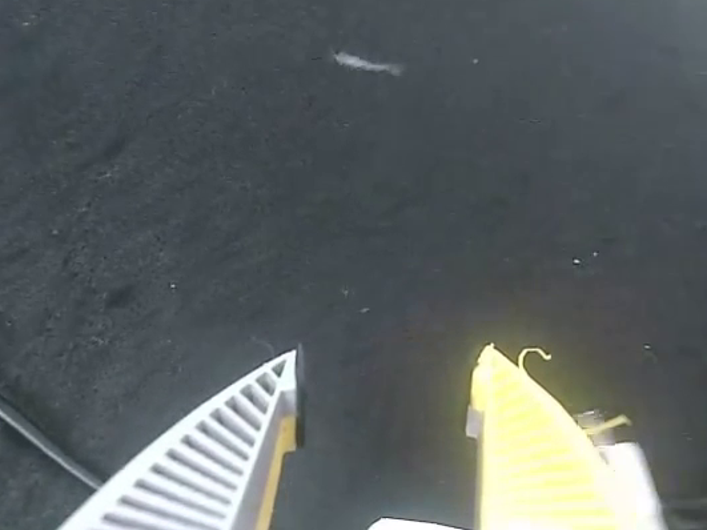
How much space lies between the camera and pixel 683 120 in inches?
12.47

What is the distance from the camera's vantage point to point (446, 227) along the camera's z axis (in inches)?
9.99

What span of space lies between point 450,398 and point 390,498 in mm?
41

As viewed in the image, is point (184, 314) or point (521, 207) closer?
point (184, 314)

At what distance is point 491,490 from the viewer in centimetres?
8.4

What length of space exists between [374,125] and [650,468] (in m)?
0.18

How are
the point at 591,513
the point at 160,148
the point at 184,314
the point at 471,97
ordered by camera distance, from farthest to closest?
the point at 471,97, the point at 160,148, the point at 184,314, the point at 591,513

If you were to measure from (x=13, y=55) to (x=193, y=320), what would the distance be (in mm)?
142

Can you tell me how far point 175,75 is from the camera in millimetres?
266

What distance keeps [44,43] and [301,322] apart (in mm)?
166

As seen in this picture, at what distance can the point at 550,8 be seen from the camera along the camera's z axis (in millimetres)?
343

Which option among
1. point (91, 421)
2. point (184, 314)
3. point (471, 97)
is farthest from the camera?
point (471, 97)

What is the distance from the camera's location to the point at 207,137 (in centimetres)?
25.3

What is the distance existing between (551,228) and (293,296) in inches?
4.69

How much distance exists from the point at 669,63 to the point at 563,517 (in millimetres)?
335

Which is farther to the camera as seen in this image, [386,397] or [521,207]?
[521,207]

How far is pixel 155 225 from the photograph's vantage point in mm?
228

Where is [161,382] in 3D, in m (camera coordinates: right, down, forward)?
(-0.063, 0.039, 0.201)

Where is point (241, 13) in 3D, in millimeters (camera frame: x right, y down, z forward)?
(-53, -120, 292)

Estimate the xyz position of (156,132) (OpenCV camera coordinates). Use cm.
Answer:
(-8.0, -5.4, 24.9)

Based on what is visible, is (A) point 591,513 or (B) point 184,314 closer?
(A) point 591,513

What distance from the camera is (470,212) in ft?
0.85

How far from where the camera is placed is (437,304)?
23.5cm
